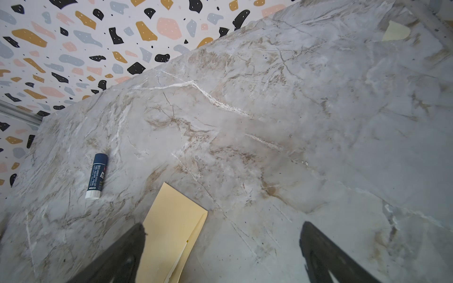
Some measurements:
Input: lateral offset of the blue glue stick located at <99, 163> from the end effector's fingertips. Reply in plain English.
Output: It comes to 28.8 cm to the left.
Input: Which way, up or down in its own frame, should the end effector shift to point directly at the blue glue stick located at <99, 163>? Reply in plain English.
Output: Go down.
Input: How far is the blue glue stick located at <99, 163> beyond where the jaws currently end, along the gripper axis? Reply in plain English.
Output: 25.5 cm.
